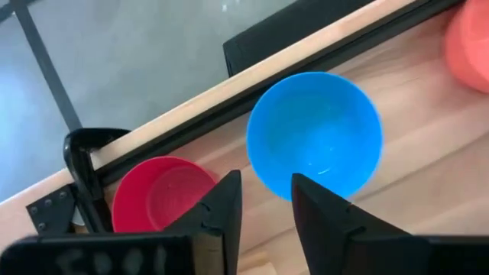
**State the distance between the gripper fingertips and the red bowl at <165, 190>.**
20.6 centimetres

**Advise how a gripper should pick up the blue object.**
Pinch it gently by the rim.

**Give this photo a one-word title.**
Tabletop

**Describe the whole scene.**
A camera looks down past black gripper fingers at a light wooden surface holding a round blue container, with a pinkish-red one to its left and a coral-coloured one partly in view at the upper right. A black strip runs along the edge of the surface, with a black clamp-like fitting at the left. Beyond the edge is a grey floor with dark lines or objects on it.

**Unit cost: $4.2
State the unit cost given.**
The unit cost is $4.2.

